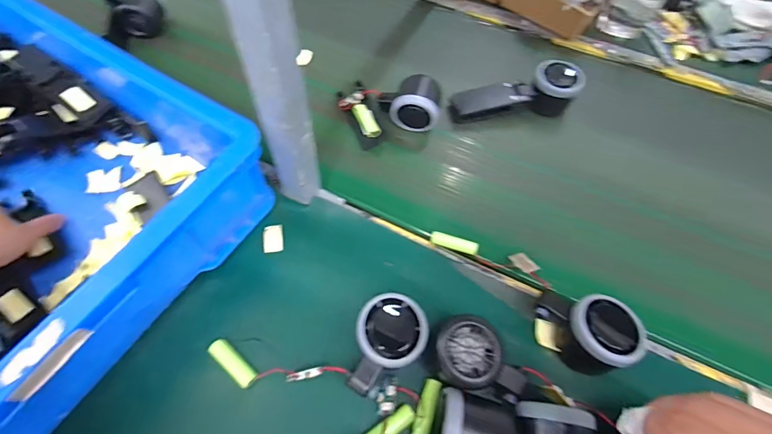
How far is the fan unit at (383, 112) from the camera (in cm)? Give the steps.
Endpoints: (337, 107), (441, 107)
Physical size ~ 13.7 cm
Size in the image = 441 - 337 = 104 px
Focal length ~ 400 px
Depth = focal length * physical size / size in the image = 400 * 13.7 / 104 = 52.7 cm
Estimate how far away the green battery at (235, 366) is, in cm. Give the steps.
Endpoints: (212, 342), (252, 384)
Physical size ~ 5.2 cm
Size in the image = sqrt((252 - 212)**2 + (384 - 342)**2) = 58 px
Depth = focal length * physical size / size in the image = 400 * 5.2 / 58 = 35.9 cm
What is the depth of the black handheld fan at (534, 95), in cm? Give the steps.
Endpoints: (453, 94), (583, 87)
Physical size ~ 17.6 cm
Size in the image = sqrt((583 - 453)**2 + (94 - 87)**2) = 130 px
Depth = focal length * physical size / size in the image = 400 * 17.6 / 130 = 54.2 cm
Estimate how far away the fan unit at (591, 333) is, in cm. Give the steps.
Endpoints: (534, 334), (647, 334)
Physical size ~ 10.3 cm
Size in the image = 647 - 534 = 113 px
Depth = focal length * physical size / size in the image = 400 * 10.3 / 113 = 36.5 cm
